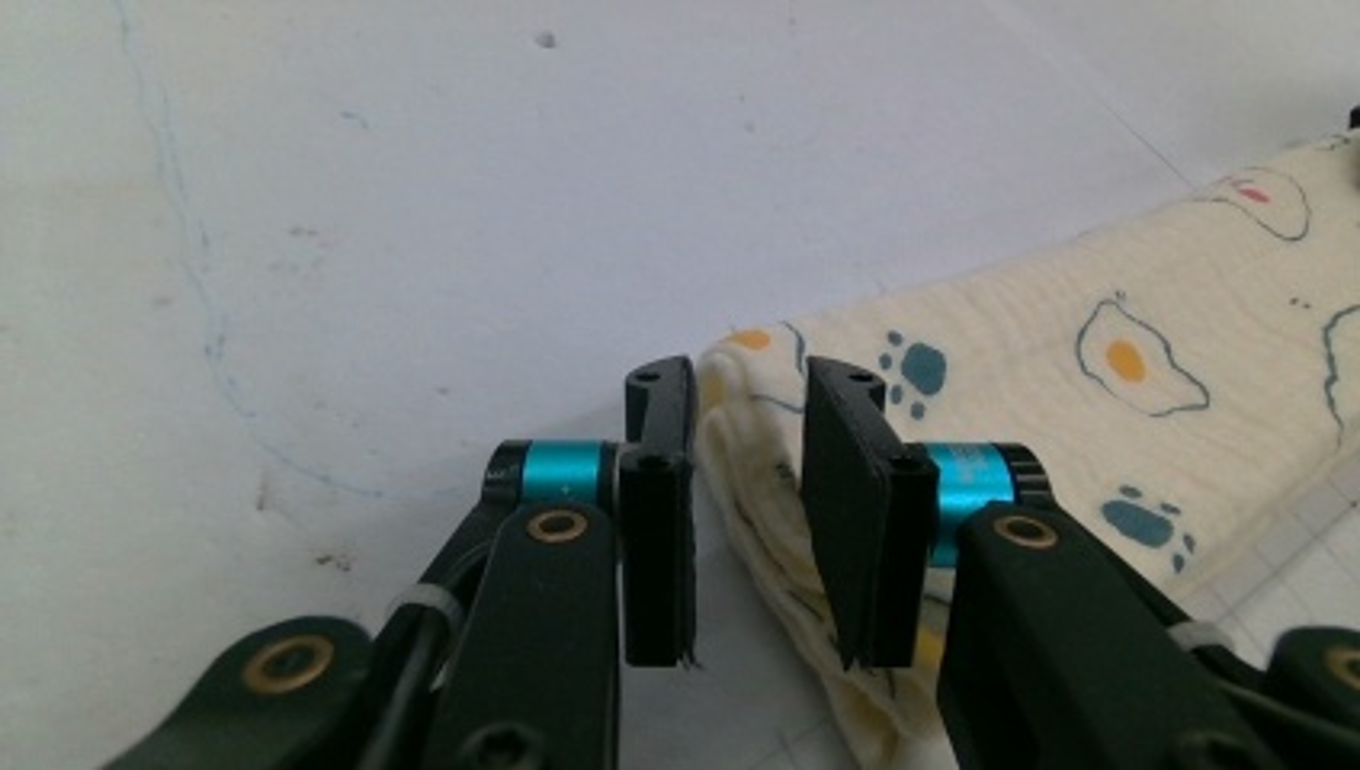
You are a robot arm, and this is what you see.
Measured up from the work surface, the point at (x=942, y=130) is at 0.0 cm.
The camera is 10.8 cm above the work surface.
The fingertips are 1.8 cm off the work surface.
